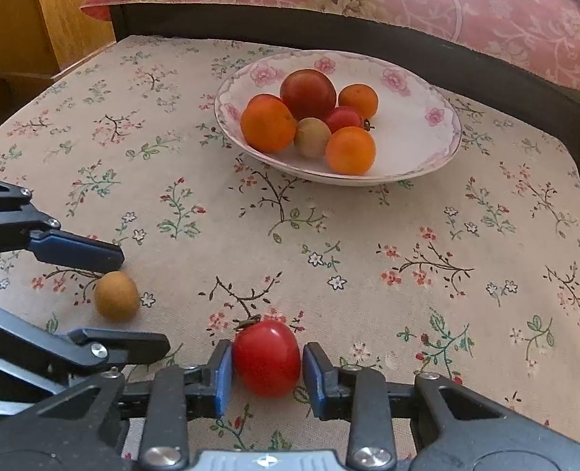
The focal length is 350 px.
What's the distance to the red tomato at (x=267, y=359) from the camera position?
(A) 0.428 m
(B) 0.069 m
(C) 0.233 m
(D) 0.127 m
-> D
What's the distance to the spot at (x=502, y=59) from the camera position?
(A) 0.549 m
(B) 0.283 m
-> B
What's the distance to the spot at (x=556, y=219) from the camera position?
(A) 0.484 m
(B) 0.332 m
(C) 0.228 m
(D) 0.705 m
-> C
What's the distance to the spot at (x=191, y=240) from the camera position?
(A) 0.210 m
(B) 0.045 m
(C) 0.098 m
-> A
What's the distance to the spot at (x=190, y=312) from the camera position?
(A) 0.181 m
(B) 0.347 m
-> A
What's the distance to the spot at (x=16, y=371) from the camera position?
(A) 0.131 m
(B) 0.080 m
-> B
